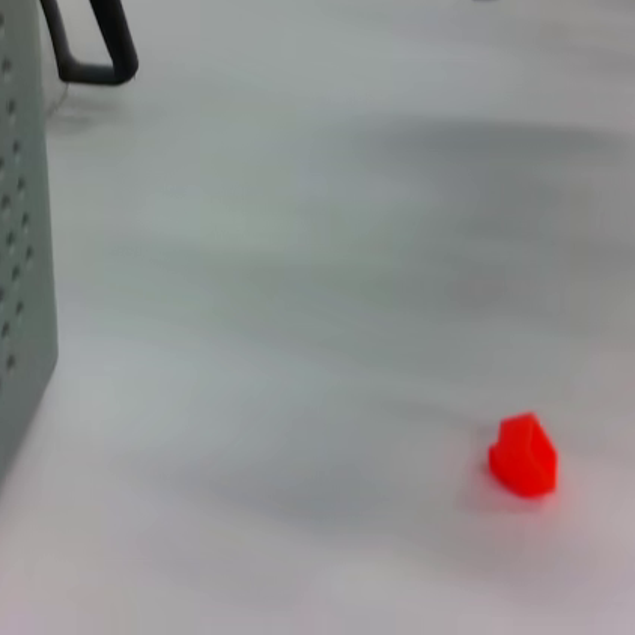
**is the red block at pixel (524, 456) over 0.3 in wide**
Yes.

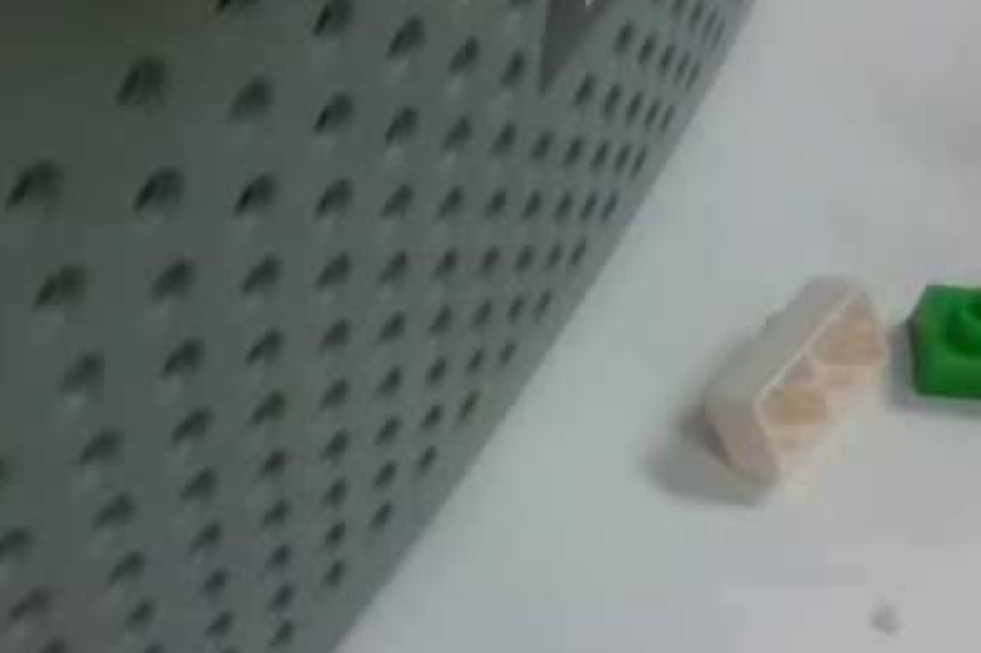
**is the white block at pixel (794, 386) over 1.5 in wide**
No.

